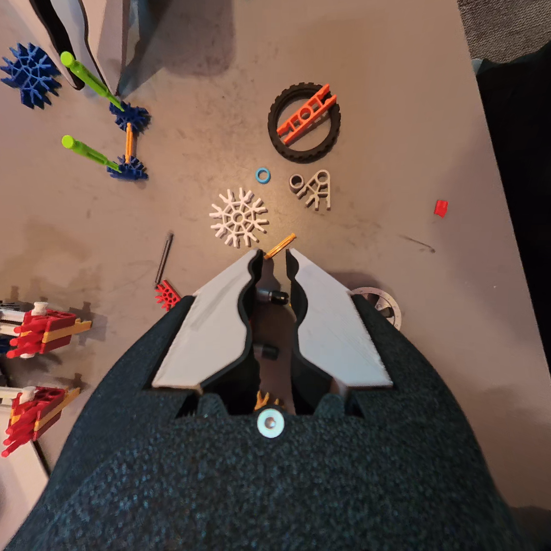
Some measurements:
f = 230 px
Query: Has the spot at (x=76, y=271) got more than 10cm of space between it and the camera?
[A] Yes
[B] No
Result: A
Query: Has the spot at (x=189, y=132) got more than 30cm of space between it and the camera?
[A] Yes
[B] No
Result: B
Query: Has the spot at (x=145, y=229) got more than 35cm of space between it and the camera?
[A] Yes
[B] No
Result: B
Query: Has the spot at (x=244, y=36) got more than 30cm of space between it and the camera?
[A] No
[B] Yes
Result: A
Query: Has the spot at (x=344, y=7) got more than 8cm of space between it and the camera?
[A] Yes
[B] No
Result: A
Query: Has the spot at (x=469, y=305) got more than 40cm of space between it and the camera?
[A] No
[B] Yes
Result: A
